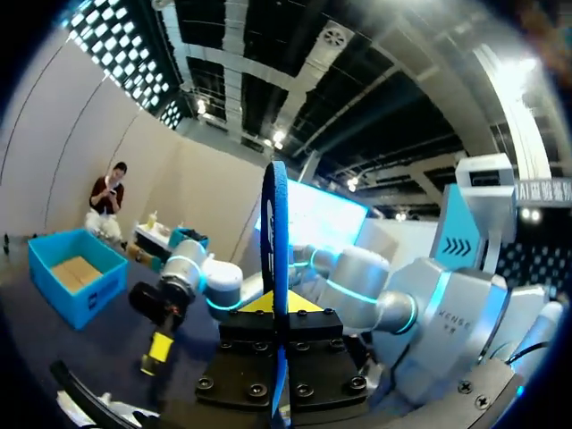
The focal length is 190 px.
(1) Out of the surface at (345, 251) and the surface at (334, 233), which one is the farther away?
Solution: The surface at (334, 233).
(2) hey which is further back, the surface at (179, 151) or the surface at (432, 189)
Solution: The surface at (432, 189).
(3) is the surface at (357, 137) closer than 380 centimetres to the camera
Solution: No.
